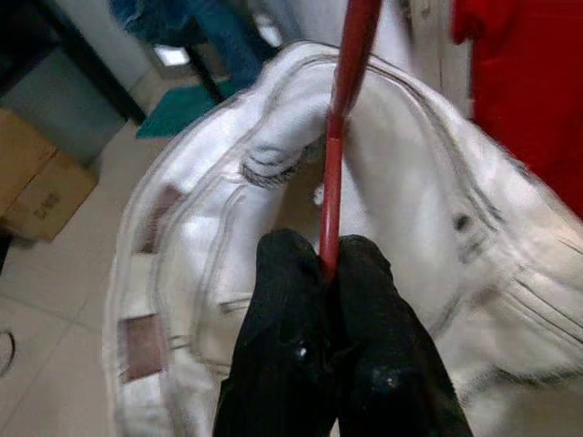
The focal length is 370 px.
### Between the spot at pixel <137, 259> and the spot at pixel <190, 175>, how far is it? Measure in cm. A rough figure will do.
From the spot at pixel <190, 175> to the spot at pixel <137, 259> it is 6 centimeters.

### Between the spot at pixel <322, 276> and the spot at pixel <253, 305>, how far is it? Measure in cm. A rough figure will do.
From the spot at pixel <253, 305> to the spot at pixel <322, 276> it is 2 centimeters.

### Between the spot at pixel <266, 177> and the spot at pixel <241, 342>, how far is it? Measure in cm. A rough figure will do.
From the spot at pixel <241, 342> to the spot at pixel <266, 177> it is 8 centimeters.

### The spot at pixel <283, 126> is how far from the camera? Measure in cm. A rough figure will do.
The depth of the spot at pixel <283, 126> is 11 centimeters.

### I'd like to know which is nearer the camera: the spot at pixel <253, 305> or the spot at pixel <266, 177>.
Depth-wise, of the spot at pixel <253, 305> and the spot at pixel <266, 177>, the nearer is the spot at pixel <253, 305>.

### What distance separates the spot at pixel <322, 276> from the camera? Measure in cm. A rough figure will do.
Seen from the camera, the spot at pixel <322, 276> lies at a depth of 8 centimeters.

